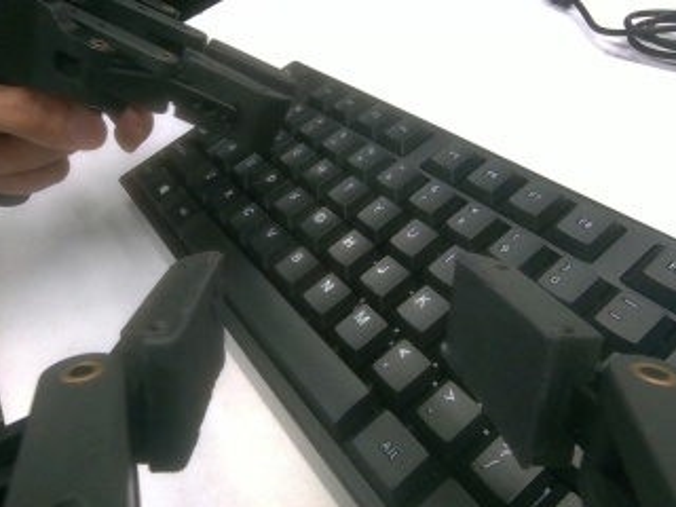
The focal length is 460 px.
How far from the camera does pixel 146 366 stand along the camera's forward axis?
0.063 meters

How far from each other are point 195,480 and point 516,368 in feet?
0.395

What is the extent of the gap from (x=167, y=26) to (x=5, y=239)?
0.170 metres

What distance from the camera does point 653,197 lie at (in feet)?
0.618

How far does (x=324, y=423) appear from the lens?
0.139 metres

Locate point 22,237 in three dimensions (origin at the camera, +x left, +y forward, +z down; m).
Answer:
(0.184, 0.250, -0.009)

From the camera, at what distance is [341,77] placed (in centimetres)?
28.7

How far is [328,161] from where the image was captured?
20.5 centimetres

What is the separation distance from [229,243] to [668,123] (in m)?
0.197

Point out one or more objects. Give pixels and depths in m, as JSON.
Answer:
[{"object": "keys", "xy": [377, 275], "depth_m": 0.163}]

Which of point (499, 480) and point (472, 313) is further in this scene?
point (499, 480)

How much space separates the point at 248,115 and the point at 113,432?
14.1 centimetres

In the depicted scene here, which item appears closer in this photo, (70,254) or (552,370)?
(552,370)

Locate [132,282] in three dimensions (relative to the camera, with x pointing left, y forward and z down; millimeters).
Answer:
(99, 212, 14)

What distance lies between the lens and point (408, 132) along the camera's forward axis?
0.675 ft

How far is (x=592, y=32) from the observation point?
26.7 cm

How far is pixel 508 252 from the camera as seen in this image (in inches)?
6.20

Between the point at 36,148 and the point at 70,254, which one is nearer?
the point at 36,148
